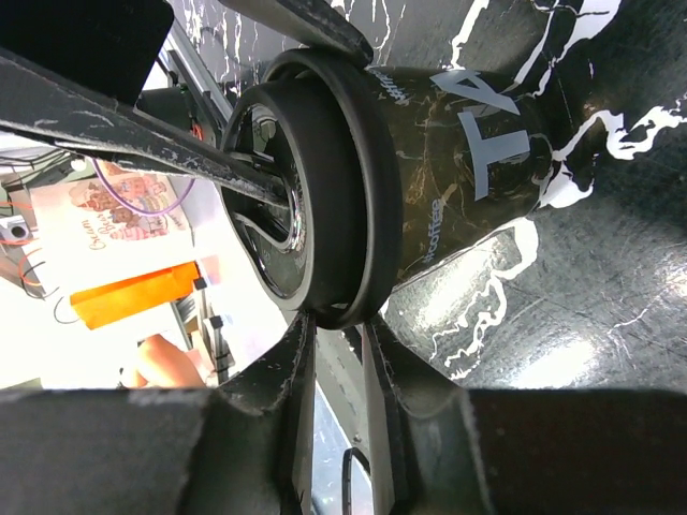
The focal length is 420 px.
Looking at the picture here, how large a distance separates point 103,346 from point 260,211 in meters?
2.303

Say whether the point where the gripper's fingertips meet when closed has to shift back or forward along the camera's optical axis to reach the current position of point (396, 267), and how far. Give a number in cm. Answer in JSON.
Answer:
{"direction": "back", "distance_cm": 3.7}

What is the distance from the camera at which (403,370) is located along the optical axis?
8.9 cm

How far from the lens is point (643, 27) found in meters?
0.126

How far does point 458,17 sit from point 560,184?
85mm

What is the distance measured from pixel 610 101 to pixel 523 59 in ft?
0.126

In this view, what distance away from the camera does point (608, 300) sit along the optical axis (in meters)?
0.161

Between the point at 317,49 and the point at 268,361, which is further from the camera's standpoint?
the point at 317,49

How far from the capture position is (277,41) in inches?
12.95

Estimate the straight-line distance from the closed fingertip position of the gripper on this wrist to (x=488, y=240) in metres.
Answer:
0.095

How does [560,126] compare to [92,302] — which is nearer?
[560,126]

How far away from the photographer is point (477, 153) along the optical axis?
129 millimetres

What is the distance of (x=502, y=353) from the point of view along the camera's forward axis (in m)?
0.218

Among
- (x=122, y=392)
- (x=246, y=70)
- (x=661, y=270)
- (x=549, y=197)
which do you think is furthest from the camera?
(x=246, y=70)

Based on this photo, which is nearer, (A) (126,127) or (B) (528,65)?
(A) (126,127)

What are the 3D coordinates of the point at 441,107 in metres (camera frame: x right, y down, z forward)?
(0.028, -0.046, 0.126)

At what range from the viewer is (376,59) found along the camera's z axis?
0.236 metres

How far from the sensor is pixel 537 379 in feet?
0.667

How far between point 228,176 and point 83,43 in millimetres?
69

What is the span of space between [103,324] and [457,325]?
3.177 ft

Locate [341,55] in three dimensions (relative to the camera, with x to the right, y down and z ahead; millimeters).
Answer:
(-2, -57, 115)

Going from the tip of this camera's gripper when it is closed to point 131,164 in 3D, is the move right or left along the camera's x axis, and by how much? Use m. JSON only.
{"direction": "left", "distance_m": 0.076}

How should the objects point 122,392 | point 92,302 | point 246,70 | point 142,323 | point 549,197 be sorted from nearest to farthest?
point 122,392 < point 549,197 < point 246,70 < point 92,302 < point 142,323

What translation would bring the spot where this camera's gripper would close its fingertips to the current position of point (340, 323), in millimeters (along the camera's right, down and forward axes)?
(0, -1, -23)

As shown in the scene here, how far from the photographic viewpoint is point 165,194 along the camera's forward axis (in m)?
0.943

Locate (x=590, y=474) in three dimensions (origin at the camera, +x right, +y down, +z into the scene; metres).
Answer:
(0.018, 0.015, 0.030)
